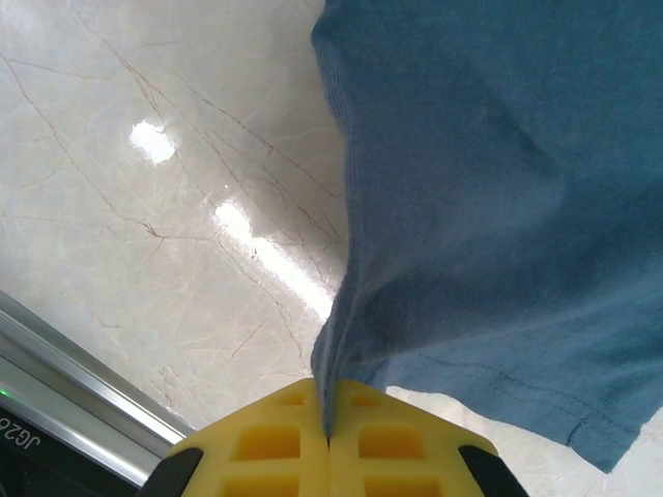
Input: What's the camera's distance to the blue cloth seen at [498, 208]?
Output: 4.5 in
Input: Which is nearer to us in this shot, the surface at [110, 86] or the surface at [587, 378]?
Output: the surface at [110, 86]
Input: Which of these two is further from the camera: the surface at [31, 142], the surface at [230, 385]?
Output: the surface at [230, 385]
